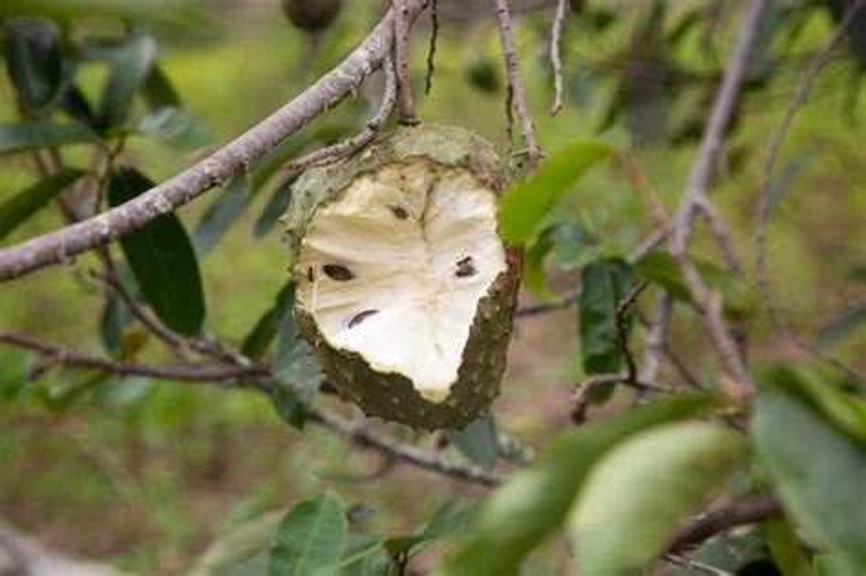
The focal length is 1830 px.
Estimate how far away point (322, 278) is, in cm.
91.0
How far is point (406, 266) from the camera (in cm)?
92.9
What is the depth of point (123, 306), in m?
1.35
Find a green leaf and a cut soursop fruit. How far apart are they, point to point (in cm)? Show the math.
Green leaf: pixel (161, 260), depth ≈ 112.6 cm
Cut soursop fruit: pixel (406, 277), depth ≈ 93.0 cm
Difference across the image ≈ 15.4 cm
Depth difference = 112.6 - 93.0 = 19.6 cm
Distance = √(difference across the image² + depth difference²) = √(15.4² + 19.6²) = 24.9 cm
